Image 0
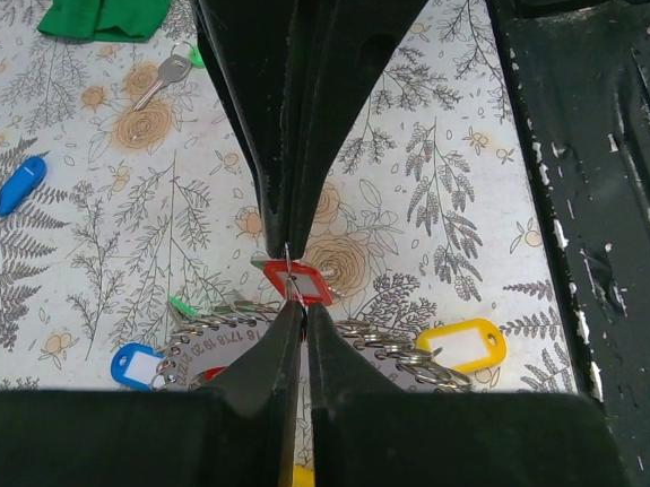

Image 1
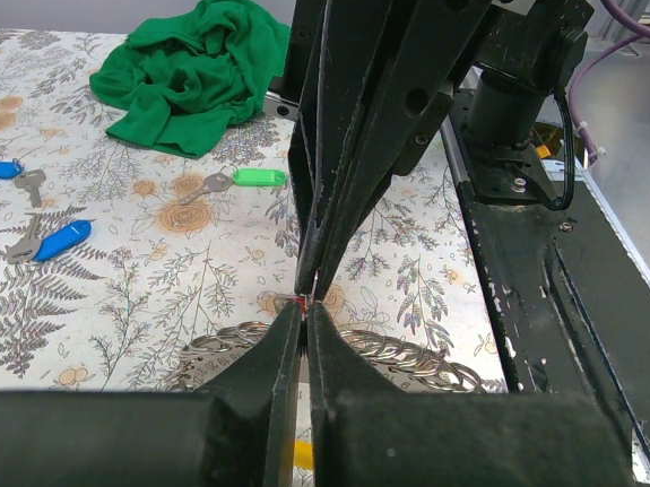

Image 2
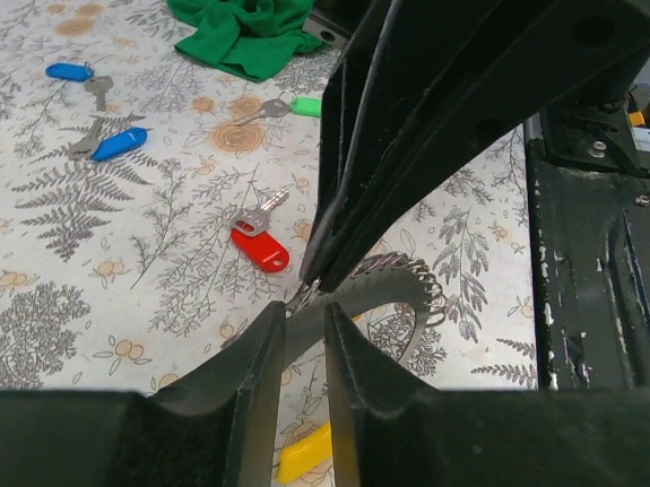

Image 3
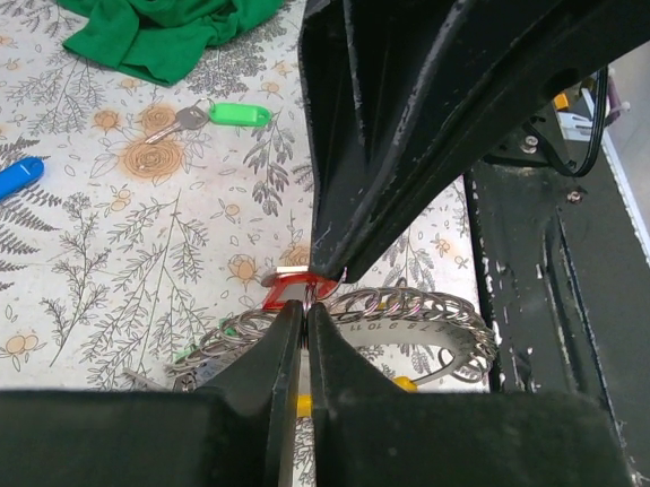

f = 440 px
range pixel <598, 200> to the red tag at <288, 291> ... 28.7 cm.
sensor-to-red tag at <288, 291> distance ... 15.4 cm.
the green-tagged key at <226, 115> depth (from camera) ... 34.5 cm.
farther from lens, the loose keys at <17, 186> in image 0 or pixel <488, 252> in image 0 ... The loose keys at <17, 186> in image 0.
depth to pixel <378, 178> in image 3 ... 11.3 cm.
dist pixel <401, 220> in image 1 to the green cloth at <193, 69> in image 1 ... 26.3 cm.
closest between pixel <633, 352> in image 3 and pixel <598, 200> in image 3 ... Pixel <633, 352> in image 3.
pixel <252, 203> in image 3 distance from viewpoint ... 30.5 cm.
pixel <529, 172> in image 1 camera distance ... 41.0 cm.
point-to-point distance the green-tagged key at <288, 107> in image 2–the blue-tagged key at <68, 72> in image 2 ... 21.3 cm.
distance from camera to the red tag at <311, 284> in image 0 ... 16.3 cm.
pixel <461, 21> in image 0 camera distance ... 28.4 cm.
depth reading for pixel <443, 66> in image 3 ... 9.4 cm.
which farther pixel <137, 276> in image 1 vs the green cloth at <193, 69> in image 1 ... The green cloth at <193, 69> in image 1.
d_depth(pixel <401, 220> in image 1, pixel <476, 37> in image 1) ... 20.6 cm.
